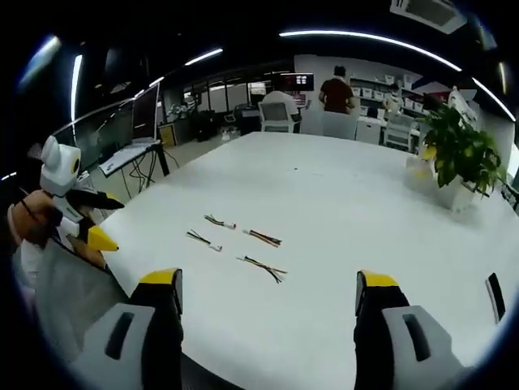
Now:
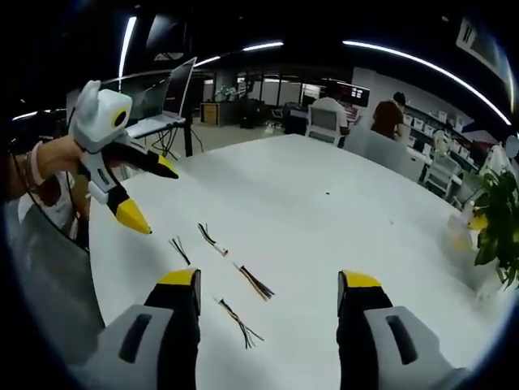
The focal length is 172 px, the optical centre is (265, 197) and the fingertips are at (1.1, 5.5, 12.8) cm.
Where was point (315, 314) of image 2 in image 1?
[321, 247]
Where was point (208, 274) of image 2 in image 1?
[228, 244]
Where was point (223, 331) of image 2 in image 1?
[254, 277]
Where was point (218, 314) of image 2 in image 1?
[246, 267]
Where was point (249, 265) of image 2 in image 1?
[255, 229]
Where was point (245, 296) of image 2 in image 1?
[262, 249]
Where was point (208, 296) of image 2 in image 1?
[233, 258]
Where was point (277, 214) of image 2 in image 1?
[262, 192]
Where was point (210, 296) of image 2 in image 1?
[235, 258]
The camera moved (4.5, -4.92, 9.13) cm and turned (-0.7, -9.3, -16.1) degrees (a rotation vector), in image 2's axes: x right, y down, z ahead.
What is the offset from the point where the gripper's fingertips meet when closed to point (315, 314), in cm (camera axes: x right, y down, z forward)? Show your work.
Same point in image 1: (321, 247)
Lens distortion: too large to triangulate
Estimated depth ≈ 19.4 cm
Right of the camera ≈ 7.0 cm
Down from the camera ≈ 16.7 cm
From the fingertips = (right, down, depth) - fingertips = (7.0, 16.7, 19.4) - (1.1, 5.5, 12.8) = (5.9, 11.2, 6.6) cm
Would the fingertips close on that exact spot? no
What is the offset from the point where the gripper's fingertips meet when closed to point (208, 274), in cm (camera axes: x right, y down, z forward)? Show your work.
Same point in image 1: (228, 244)
Lens distortion: too large to triangulate
Estimated depth ≈ 23.7 cm
Right of the camera ≈ -8.8 cm
Down from the camera ≈ 12.0 cm
From the fingertips = (right, down, depth) - fingertips = (-8.8, 12.0, 23.7) - (1.1, 5.5, 12.8) = (-9.9, 6.5, 10.9) cm
Would the fingertips close on that exact spot? no
